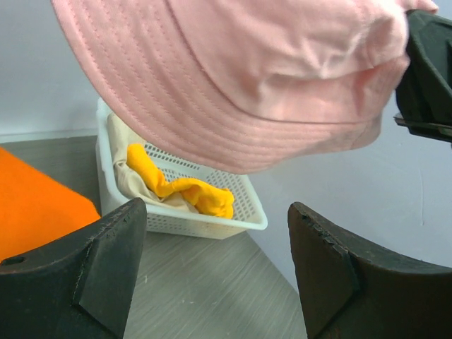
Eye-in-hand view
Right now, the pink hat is 69 millimeters from the gripper tips.
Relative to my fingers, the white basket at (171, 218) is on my left.
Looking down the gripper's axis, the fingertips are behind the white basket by 179 millimeters.
